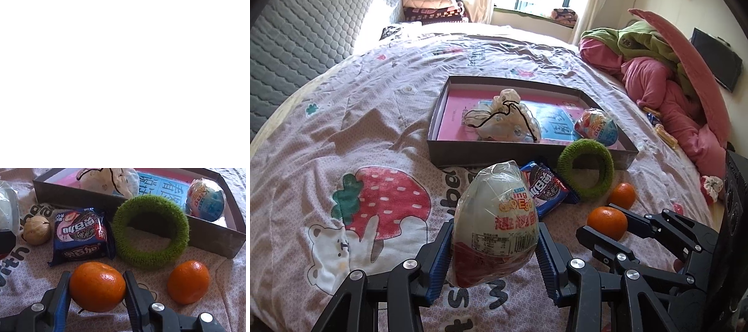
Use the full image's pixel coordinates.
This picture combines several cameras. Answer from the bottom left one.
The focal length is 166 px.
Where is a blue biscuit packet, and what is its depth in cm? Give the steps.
Location: (83, 233)
Edge pixels: (53, 240), (107, 229)
Size in pixels = sqrt((107 - 53)^2 + (240 - 229)^2) = 55 px
Actual size ≈ 5.4 cm
Depth = focal length * actual size / size in pixels = 166 * 5.4 / 55 = 16.3 cm
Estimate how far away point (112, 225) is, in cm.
16.4
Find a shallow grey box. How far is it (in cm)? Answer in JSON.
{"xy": [218, 237], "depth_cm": 14.8}
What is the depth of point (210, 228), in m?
0.147
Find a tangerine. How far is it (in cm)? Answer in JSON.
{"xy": [97, 286], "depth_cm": 9.3}
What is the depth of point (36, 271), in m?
0.155
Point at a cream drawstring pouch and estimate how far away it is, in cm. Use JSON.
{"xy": [113, 177], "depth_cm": 20.9}
